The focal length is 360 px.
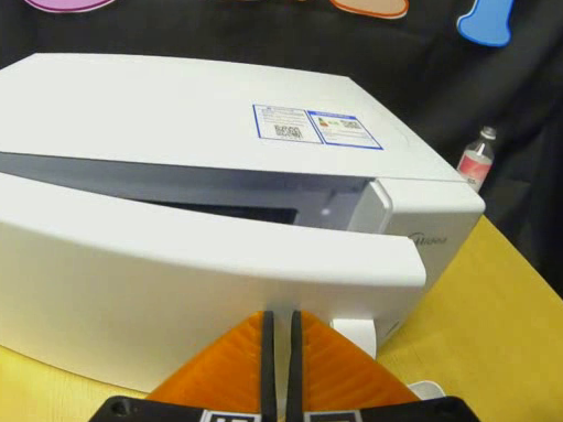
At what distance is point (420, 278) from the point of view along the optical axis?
0.440 feet

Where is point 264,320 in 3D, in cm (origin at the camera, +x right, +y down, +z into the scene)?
(-0.7, 5.0, 13.5)

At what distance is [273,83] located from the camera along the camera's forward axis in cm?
30.8

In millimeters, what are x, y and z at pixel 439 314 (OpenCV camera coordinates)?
(201, 157, 407)

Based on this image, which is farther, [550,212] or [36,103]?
[550,212]

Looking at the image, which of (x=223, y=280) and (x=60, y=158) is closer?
(x=223, y=280)

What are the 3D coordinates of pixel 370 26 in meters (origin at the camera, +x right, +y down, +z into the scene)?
(0.148, -0.338, 0.490)

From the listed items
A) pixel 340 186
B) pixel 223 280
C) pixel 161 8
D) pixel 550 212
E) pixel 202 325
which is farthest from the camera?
pixel 550 212

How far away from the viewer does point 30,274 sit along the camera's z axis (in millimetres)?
132

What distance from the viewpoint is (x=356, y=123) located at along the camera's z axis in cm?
25.3

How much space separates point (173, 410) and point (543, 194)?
3.215ft

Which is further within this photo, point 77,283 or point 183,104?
point 183,104

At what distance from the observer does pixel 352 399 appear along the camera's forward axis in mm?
86

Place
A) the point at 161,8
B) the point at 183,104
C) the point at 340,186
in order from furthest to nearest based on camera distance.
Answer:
the point at 161,8 → the point at 183,104 → the point at 340,186

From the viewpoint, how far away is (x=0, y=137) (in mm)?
155

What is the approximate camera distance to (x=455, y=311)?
41.2cm

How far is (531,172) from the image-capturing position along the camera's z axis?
0.728 meters

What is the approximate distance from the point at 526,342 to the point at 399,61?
543mm

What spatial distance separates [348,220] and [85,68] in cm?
28.3

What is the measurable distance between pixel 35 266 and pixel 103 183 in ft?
0.211

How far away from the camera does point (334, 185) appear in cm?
19.2

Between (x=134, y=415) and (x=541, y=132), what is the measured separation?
0.935 metres

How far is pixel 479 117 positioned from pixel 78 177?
699mm
